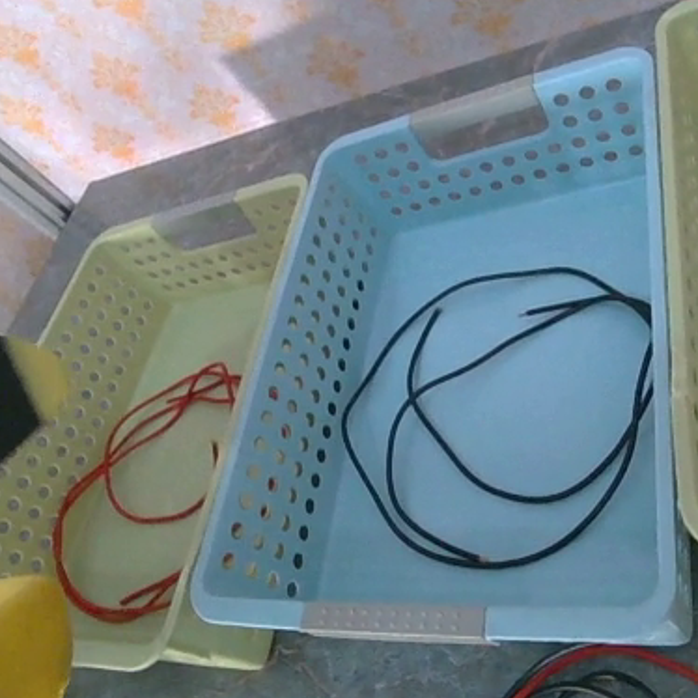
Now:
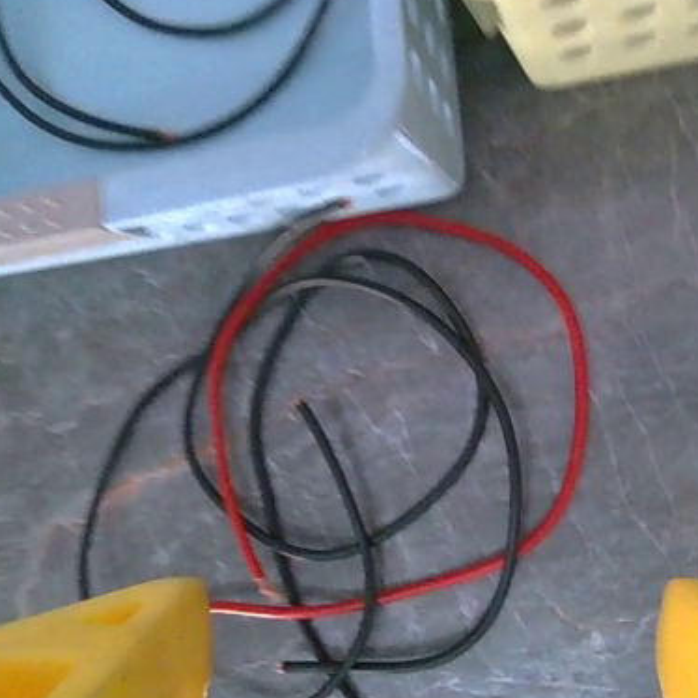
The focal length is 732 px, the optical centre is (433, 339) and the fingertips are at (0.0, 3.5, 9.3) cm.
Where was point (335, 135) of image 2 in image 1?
[631, 615]
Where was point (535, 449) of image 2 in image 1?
out of view
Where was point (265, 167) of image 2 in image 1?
[588, 624]
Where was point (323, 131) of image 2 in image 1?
[627, 611]
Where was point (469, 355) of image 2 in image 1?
out of view
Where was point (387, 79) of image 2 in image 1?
[666, 590]
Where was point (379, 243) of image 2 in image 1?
[625, 668]
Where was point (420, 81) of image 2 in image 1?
[681, 587]
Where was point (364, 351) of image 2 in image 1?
out of view
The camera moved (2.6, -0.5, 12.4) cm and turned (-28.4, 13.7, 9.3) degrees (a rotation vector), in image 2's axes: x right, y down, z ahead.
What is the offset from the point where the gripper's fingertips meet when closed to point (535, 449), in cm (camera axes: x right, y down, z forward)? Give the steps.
Same point in image 1: out of view, so can't triangulate
Depth by eye ≈ 20.0 cm
Right of the camera = (x − centre x) × depth ÷ focal length = (535 − 433) × 20.0 ÷ 732 = 2.8 cm
Down from the camera = (y − centre y) × depth ÷ focal length = (449 − 339) × 20.0 ÷ 732 = 3.0 cm
Offset = (right, down, depth) − fingertips = (2.8, 3.0, 20.0) − (0.0, 3.5, 9.3) = (2.8, -0.5, 10.7) cm
If I closed now, would that point be between the fingertips? no
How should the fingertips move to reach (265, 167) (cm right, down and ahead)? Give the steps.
Same point in image 1: (588, 624)
Lens distortion: small
With the camera's turn undone = (588, 624) rotated by (28.4, -13.7, -9.3) degrees = (416, 233)
Disparity in x = 416 − 265 = 151 px
Pixels from centre = 416 − 433 = -17 px
Depth = (focal length × move right − pixels from centre × move ahead) ÷ disparity = (732 × 2.6 − (-17) × 12.4) ÷ 151 = (1903.2 − (-210.8)) ÷ 151 = 2114 ÷ 151 = 14.0 cm
Right of the camera = (x − centre x) × depth ÷ focal length = (265 − 433) × 14.0 ÷ 732 = -3.2 cm
Down from the camera = (y − centre y) × depth ÷ focal length = (167 − 339) × 14.0 ÷ 732 = -3.3 cm
Offset = (right, down, depth) − fingertips = (-3.2, -3.3, 14.0) − (0.0, 3.5, 9.3) = (-3.2, -6.8, 4.7) cm
If I closed now, would that point be between the fingertips? no
